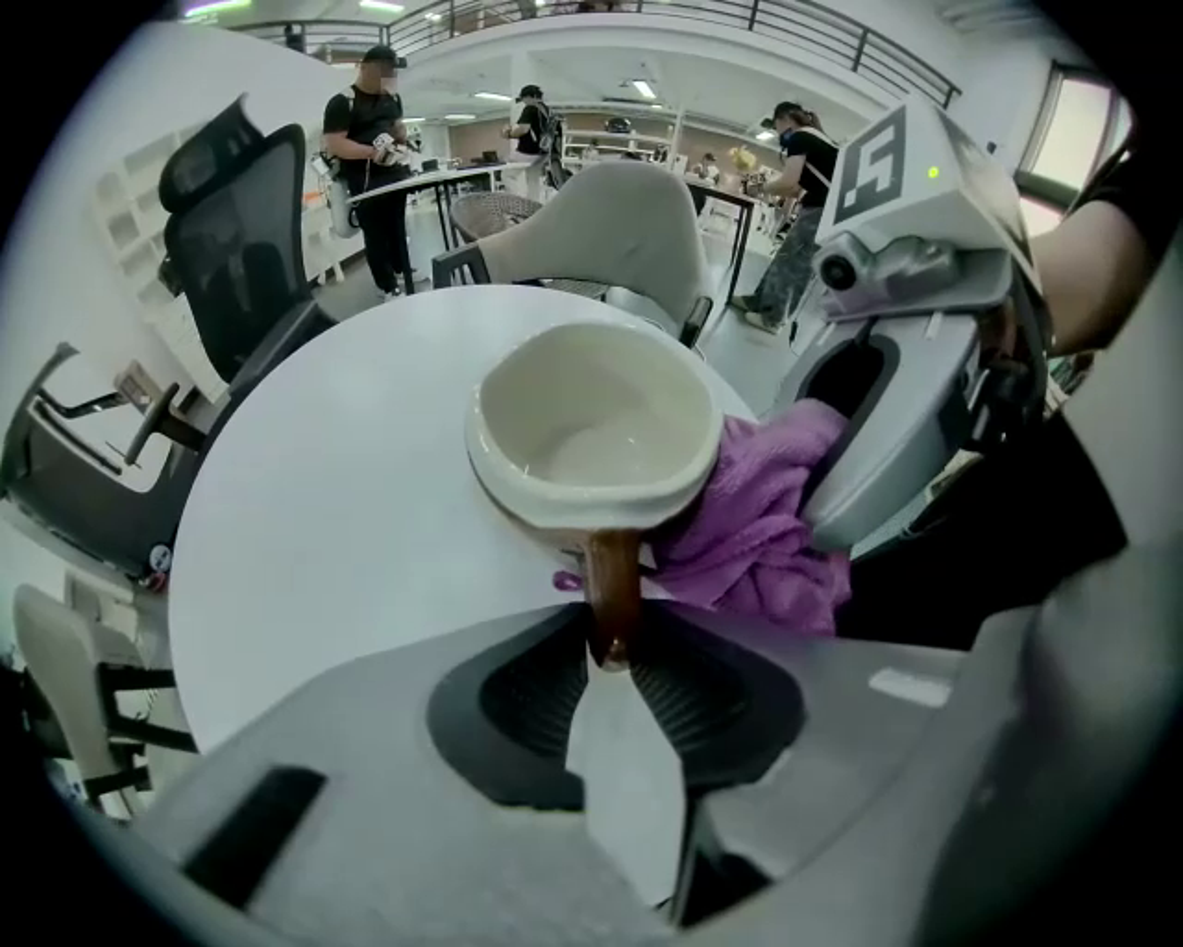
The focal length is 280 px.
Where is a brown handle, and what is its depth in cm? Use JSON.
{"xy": [614, 550], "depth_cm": 9.5}
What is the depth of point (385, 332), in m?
0.171
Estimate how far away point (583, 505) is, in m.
0.092
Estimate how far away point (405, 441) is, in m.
0.142
